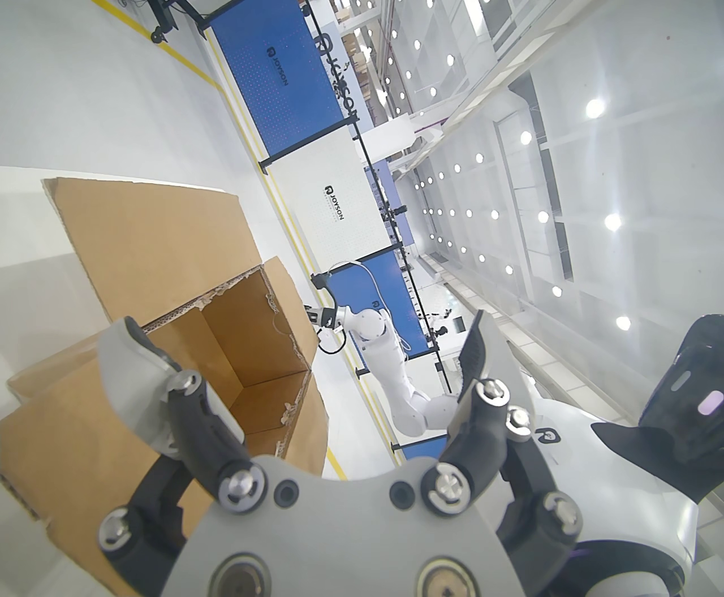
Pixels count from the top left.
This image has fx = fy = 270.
Q1. Is point (x=580, y=163) further away from the camera than point (x=601, y=442)? Answer yes or no.
A1. Yes.

Q2. Is point (x=151, y=25) further away from the camera than point (x=47, y=280)? Answer yes or no.
A2. Yes.

Q3. Is point (x=484, y=47) further away from the camera than point (x=445, y=209)? Answer yes or no.
A3. No.

